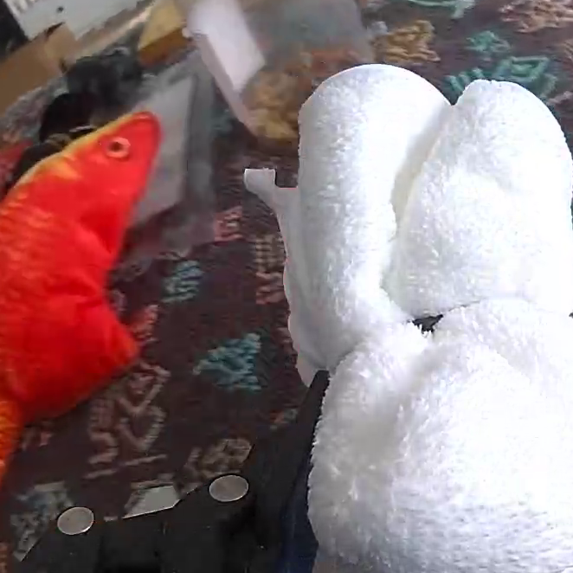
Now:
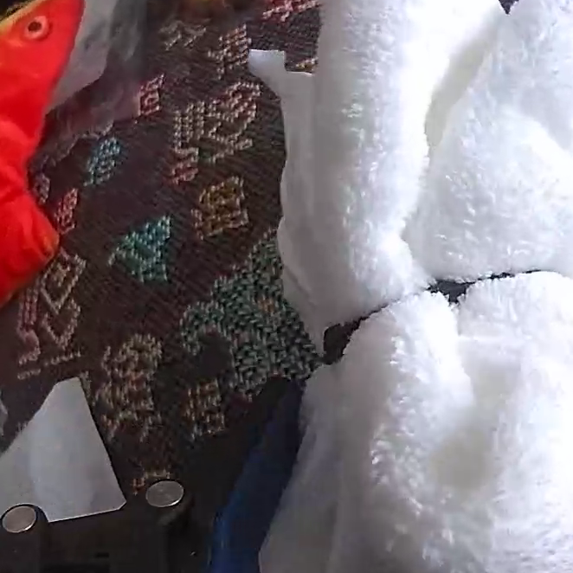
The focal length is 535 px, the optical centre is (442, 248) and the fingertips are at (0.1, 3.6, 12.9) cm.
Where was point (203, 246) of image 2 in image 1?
[293, 360]
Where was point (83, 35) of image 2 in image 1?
[158, 162]
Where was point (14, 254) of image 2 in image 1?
[90, 357]
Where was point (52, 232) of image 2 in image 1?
[130, 342]
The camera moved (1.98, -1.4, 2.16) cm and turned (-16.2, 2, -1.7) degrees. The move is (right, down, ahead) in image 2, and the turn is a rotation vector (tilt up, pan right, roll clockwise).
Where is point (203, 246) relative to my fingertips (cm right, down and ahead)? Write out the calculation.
Match in image 1: (293, 360)
Lens distortion: too large to triangulate
Estimated depth ≈ 17.0 cm
Right of the camera ≈ -8.2 cm
Down from the camera ≈ -0.1 cm
From the fingertips = (right, down, depth) - fingertips = (-8.2, -0.1, 17.0) - (0.1, 3.6, 12.9) = (-8.3, -3.7, 4.1) cm
Between the fingers? no
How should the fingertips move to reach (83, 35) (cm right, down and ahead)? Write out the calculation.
Match in image 1: (158, 162)
Lens distortion: too large to triangulate
Estimated depth ≈ 22.6 cm
Right of the camera ≈ -19.6 cm
Down from the camera ≈ -11.6 cm
From the fingertips = (right, down, depth) - fingertips = (-19.6, -11.6, 22.6) - (0.1, 3.6, 12.9) = (-19.7, -15.2, 9.7) cm
Between the fingers? no
